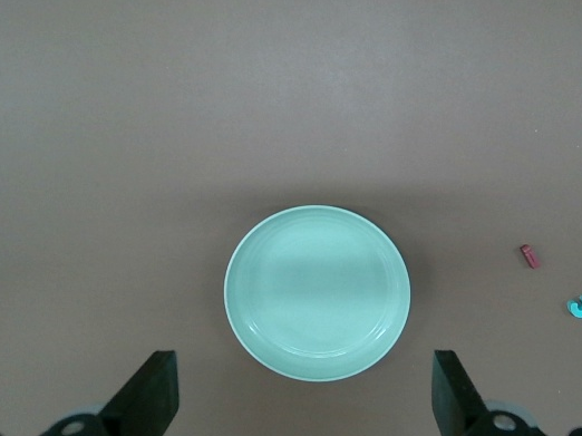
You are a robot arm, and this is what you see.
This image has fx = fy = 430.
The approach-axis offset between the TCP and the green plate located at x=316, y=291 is 12 in.
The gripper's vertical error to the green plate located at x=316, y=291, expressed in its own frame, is 3 in down.
